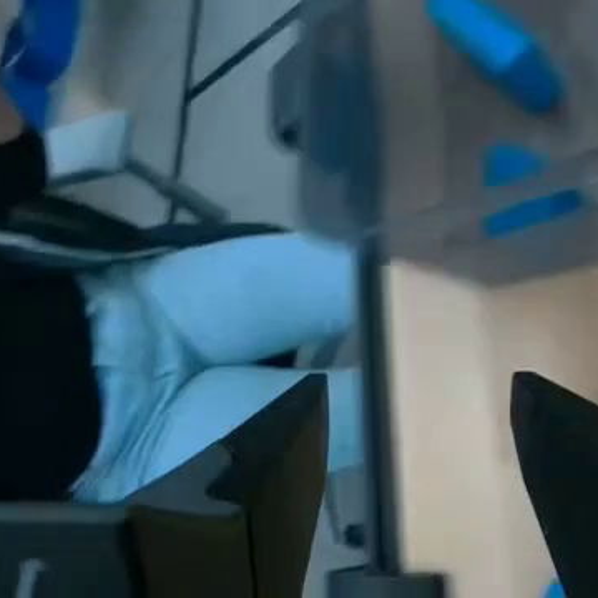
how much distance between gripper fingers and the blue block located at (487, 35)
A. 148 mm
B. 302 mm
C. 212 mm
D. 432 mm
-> A. 148 mm
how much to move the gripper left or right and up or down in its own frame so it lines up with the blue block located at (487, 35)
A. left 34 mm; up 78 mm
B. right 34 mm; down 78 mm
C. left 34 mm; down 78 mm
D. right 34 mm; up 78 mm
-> D. right 34 mm; up 78 mm
